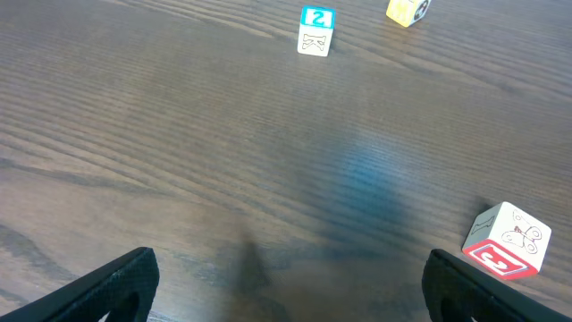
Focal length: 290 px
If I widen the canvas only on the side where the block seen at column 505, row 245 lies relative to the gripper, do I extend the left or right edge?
right

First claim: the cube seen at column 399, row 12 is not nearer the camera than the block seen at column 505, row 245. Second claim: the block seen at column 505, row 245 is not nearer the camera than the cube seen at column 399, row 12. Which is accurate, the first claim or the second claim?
the first claim

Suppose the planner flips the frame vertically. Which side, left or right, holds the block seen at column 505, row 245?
right

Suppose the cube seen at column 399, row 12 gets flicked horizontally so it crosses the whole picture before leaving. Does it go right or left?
left

